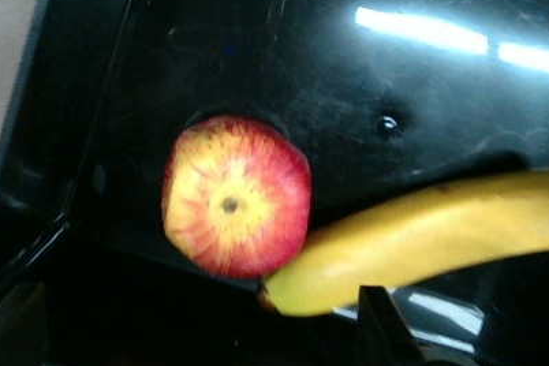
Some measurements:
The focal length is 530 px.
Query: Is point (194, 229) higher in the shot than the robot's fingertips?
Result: Yes
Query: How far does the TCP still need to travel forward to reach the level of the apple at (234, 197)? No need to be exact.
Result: About 6 cm
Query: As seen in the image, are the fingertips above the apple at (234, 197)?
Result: No
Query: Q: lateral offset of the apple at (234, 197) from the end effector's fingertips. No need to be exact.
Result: 1 cm right
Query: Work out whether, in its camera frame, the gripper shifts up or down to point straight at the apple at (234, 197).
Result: Up
